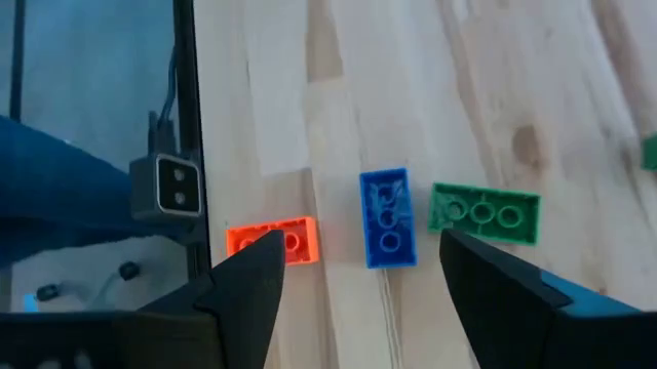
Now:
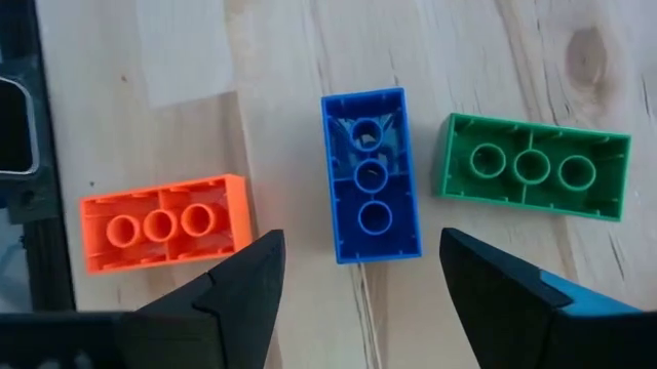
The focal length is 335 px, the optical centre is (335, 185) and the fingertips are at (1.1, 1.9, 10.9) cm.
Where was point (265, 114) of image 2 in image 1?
[327, 182]
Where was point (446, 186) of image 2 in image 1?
[432, 224]
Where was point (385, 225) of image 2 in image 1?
[396, 246]
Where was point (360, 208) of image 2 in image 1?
[382, 236]
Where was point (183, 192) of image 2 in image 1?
[282, 226]
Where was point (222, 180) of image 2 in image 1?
[303, 220]
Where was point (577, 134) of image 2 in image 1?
[510, 194]
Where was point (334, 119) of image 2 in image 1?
[367, 185]
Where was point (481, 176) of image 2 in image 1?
[453, 218]
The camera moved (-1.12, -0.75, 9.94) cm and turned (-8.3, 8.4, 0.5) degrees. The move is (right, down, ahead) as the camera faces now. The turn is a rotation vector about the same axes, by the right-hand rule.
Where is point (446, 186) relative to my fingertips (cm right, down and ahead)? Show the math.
Same point in image 1: (432, 224)
Lens distortion: small
With the camera's turn undone = (432, 224) rotated by (8.3, -8.4, -0.5) degrees = (380, 174)
Parallax in x = 380 − 446 = -66 px
Pixels from centre = 380 − 335 = 45 px
Depth = (focal length × move right − pixels from centre × move ahead) ÷ parallax = (335 × (-1.12) − 45 × 9.94) ÷ (-66) = (-375.2 − 447.3) ÷ (-66) = -822.5 ÷ (-66) = 12.5 cm
Right of the camera = (x − centre x) × depth ÷ focal length = (446 − 335) × 12.5 ÷ 335 = 4.1 cm
Down from the camera = (y − centre y) × depth ÷ focal length = (186 − 185) × 12.5 ÷ 335 = 0.0 cm
Offset = (right, down, depth) − fingertips = (4.1, 0.0, 12.5) − (1.1, 1.9, 10.9) = (3.0, -1.9, 1.6) cm
Between the fingers? no
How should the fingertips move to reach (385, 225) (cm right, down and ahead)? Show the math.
Same point in image 1: (396, 246)
Lens distortion: small
With the camera's turn undone = (396, 246) rotated by (8.3, -8.4, -0.5) degrees = (346, 196)
Parallax in x = 346 − 385 = -39 px
Pixels from centre = 346 − 335 = 11 px
Depth = (focal length × move right − pixels from centre × move ahead) ÷ parallax = (335 × (-1.12) − 11 × 9.94) ÷ (-39) = (-375.2 − 109.34) ÷ (-39) = -484.54 ÷ (-39) = 12.4 cm
Right of the camera = (x − centre x) × depth ÷ focal length = (385 − 335) × 12.4 ÷ 335 = 1.9 cm
Down from the camera = (y − centre y) × depth ÷ focal length = (225 − 185) × 12.4 ÷ 335 = 1.5 cm
Offset = (right, down, depth) − fingertips = (1.9, 1.5, 12.4) − (1.1, 1.9, 10.9) = (0.8, -0.4, 1.5) cm
Between the fingers? no
